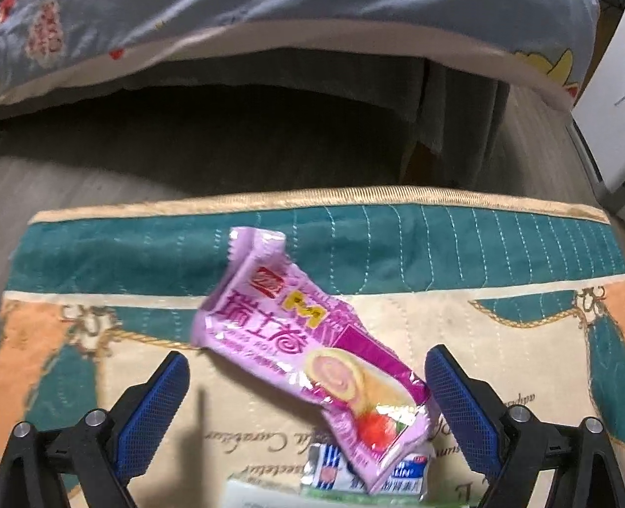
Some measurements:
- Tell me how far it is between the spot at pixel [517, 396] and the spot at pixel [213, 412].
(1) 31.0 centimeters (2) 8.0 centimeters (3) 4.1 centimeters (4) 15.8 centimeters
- 4
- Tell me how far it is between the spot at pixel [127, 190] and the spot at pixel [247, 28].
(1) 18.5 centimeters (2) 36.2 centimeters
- 2
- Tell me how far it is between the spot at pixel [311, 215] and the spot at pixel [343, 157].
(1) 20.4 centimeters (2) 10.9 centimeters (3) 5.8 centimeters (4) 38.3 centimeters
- 4
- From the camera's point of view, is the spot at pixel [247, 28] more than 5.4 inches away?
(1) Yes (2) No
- 1
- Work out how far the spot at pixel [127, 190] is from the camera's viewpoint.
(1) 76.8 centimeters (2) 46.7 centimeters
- 2
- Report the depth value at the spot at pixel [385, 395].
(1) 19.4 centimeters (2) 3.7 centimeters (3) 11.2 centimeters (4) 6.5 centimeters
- 3
